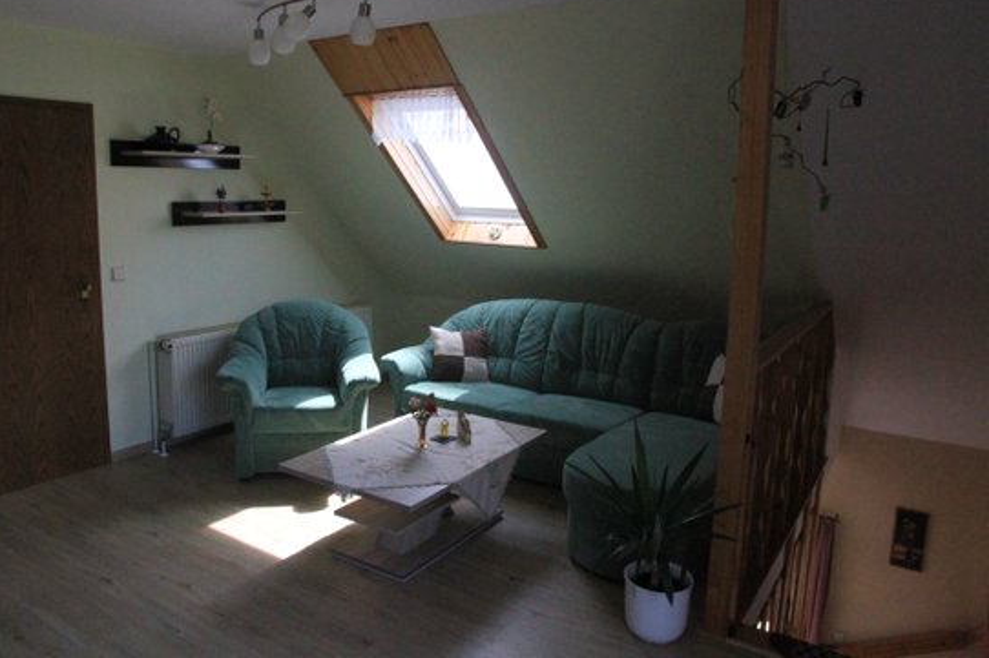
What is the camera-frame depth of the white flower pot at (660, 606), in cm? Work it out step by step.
Edge pixels: (670, 562), (669, 643)
True size across the view ≈ 29.6 cm
Size in the image = √((670 − 669)² + (643 − 562)²) = 81 px
Focal length ≈ 720 px
Distance = focal length × true size / size in the image = 720 × 29.6 / 81 = 263.1 cm
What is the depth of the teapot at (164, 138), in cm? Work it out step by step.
Edge pixels: (144, 139), (180, 139)
True size across the view ≈ 20.6 cm
Size in the image = 180 − 144 = 36 px
Distance = focal length × true size / size in the image = 720 × 20.6 / 36 = 412.0 cm
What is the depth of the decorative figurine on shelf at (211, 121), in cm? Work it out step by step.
Edge pixels: (212, 98), (205, 153)
True size across the view ≈ 35.5 cm
Size in the image = √((212 − 205)² + (153 − 98)²) = 55 px
Distance = focal length × true size / size in the image = 720 × 35.5 / 55 = 464.7 cm
